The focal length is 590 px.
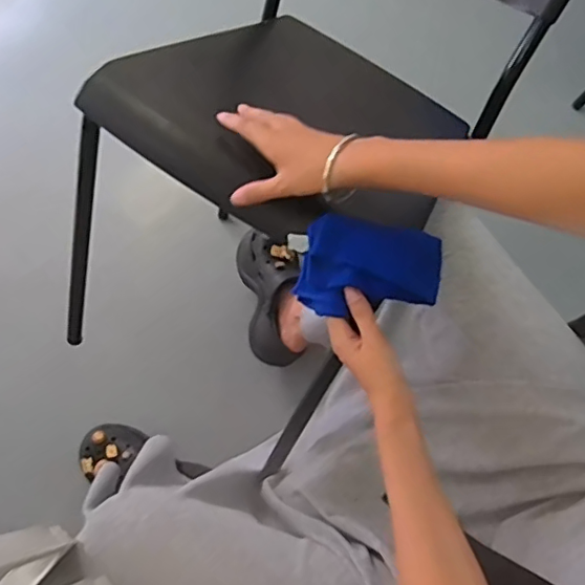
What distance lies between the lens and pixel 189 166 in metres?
0.622

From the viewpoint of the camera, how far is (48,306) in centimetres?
111.8

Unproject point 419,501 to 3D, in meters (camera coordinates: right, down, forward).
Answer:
(0.102, 0.168, 0.474)

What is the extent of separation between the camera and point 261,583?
1.729ft

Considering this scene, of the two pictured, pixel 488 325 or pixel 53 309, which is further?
pixel 53 309

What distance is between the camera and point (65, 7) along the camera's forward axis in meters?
1.408

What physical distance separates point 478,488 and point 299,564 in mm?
200

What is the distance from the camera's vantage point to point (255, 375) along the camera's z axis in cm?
118.7

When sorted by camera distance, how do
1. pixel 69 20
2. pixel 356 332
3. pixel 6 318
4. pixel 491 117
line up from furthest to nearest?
pixel 69 20 → pixel 6 318 → pixel 491 117 → pixel 356 332

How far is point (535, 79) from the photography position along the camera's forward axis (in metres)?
1.310

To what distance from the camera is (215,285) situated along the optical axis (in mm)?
1160

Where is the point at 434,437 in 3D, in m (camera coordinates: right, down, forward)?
(0.155, 0.158, 0.646)

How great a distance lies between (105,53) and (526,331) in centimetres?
130.1

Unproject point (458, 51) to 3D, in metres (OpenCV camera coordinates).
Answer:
(0.234, -0.339, 0.832)

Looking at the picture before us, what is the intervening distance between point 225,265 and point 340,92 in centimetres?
44.0

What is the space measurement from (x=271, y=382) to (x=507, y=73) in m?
0.703

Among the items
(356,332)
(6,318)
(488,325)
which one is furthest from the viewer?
(6,318)

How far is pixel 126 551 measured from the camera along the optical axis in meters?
0.571

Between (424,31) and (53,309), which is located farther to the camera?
(53,309)

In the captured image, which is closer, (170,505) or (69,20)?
(170,505)

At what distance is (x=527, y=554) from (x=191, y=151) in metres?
0.504

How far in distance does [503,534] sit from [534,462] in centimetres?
7.3

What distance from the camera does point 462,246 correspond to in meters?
0.672
